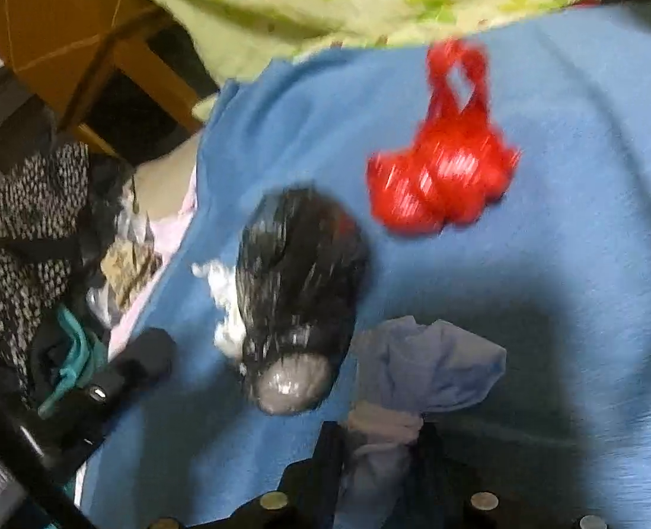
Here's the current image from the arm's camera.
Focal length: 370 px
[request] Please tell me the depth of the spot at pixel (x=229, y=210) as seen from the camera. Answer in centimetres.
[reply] The spot at pixel (x=229, y=210) sits 43.7 centimetres from the camera.
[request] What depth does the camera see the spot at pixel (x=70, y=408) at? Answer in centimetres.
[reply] The camera is separated from the spot at pixel (x=70, y=408) by 9.7 centimetres.
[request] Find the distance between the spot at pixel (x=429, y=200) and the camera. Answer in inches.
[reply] Measured from the camera, the spot at pixel (x=429, y=200) is 6.5 inches away.
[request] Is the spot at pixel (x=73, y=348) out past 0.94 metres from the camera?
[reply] nope
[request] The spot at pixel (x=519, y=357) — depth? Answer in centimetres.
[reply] Looking through the camera, the spot at pixel (x=519, y=357) is about 11.6 centimetres away.
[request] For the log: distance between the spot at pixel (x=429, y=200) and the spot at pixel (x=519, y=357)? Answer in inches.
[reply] In the real scene, the spot at pixel (x=429, y=200) and the spot at pixel (x=519, y=357) are separated by 3.3 inches, point to point.
